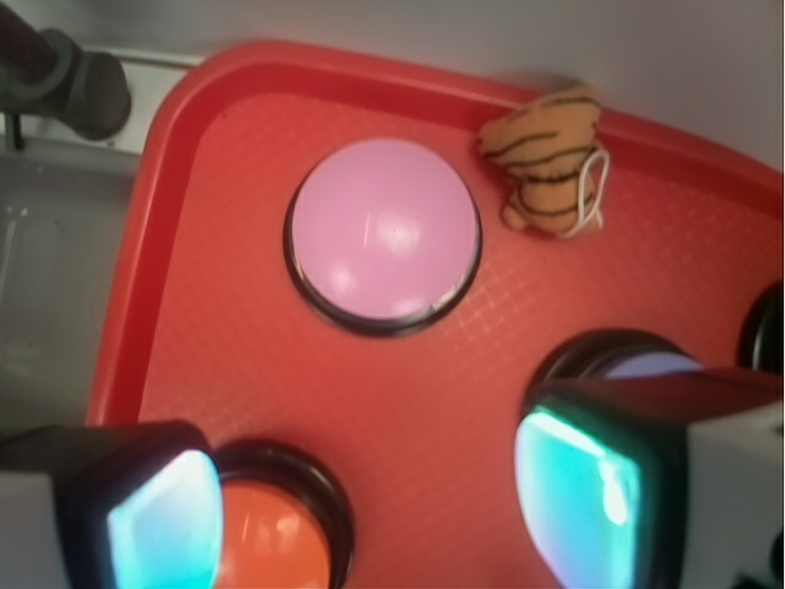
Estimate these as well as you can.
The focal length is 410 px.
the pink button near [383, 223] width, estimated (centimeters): 7
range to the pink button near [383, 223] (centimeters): 15
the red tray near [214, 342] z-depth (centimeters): 18
